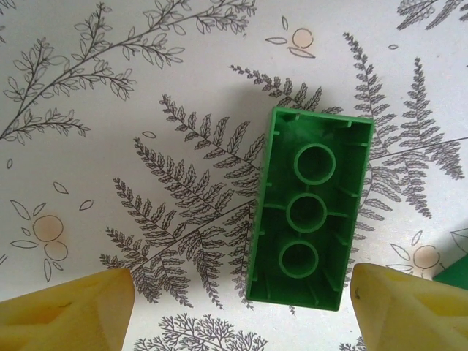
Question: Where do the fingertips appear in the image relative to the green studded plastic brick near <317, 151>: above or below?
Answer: below

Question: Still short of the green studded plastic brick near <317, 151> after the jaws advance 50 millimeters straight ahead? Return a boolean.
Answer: false

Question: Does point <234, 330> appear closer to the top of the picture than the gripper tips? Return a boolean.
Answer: false

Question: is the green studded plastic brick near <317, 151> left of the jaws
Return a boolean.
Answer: false

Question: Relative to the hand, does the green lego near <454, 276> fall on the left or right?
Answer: right

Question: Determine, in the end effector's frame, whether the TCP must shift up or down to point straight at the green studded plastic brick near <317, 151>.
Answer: up

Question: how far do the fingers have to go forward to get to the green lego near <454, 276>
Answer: about 1.5 centimeters

